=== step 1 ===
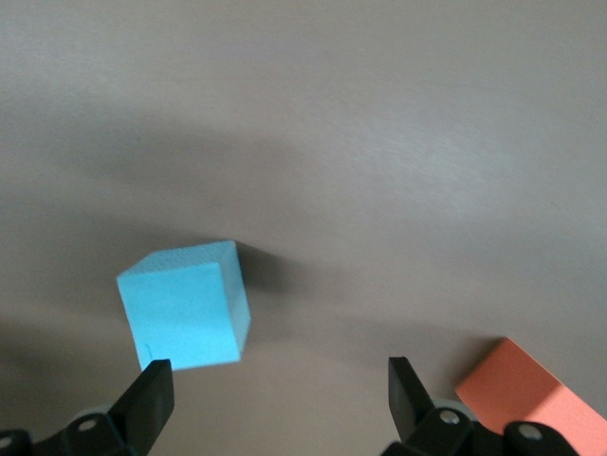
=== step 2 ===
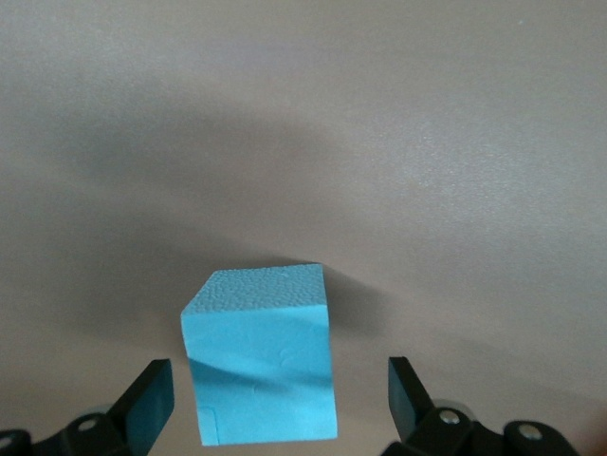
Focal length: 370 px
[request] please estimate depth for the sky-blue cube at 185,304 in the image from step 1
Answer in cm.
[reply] 20.0 centimeters
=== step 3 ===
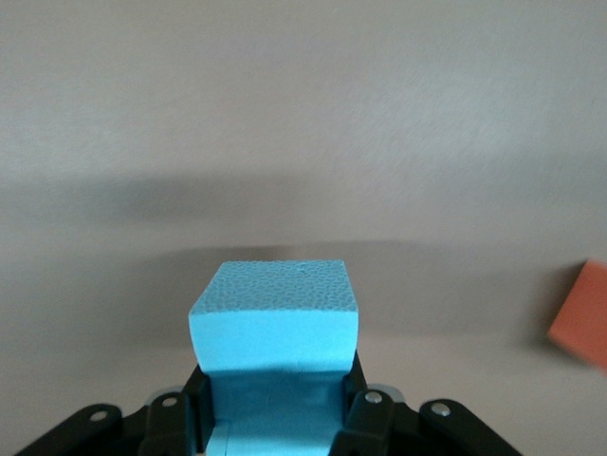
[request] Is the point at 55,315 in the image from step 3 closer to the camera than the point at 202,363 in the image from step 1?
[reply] nope
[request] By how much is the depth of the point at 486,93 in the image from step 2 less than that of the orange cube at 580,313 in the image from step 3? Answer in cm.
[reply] 5.9 centimeters
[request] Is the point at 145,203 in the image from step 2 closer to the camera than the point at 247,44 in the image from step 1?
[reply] yep
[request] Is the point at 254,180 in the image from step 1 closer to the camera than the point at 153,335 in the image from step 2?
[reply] nope
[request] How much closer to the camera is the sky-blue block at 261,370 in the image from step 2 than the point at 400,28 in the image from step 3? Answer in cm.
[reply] 8.2 centimeters
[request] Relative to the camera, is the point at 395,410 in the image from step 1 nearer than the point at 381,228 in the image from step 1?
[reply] yep
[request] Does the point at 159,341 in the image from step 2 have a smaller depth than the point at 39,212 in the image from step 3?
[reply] yep
